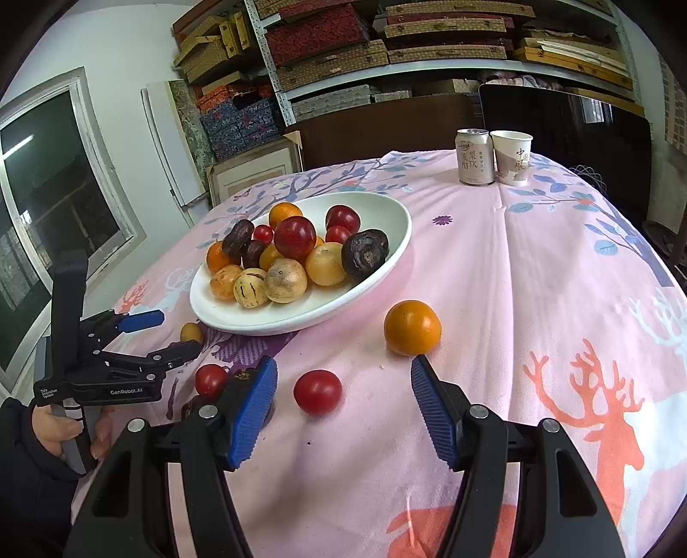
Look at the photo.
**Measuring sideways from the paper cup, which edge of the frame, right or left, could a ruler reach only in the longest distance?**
left

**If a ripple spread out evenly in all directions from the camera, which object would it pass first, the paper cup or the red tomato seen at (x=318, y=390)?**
the red tomato

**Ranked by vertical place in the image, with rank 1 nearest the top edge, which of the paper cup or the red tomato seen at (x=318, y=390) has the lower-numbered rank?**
the paper cup

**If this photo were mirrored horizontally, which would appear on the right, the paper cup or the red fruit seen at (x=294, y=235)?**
the red fruit

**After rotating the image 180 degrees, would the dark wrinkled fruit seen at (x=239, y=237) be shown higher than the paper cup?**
yes

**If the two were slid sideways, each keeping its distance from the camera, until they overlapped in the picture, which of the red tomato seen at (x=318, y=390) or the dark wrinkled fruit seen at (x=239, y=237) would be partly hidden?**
the dark wrinkled fruit

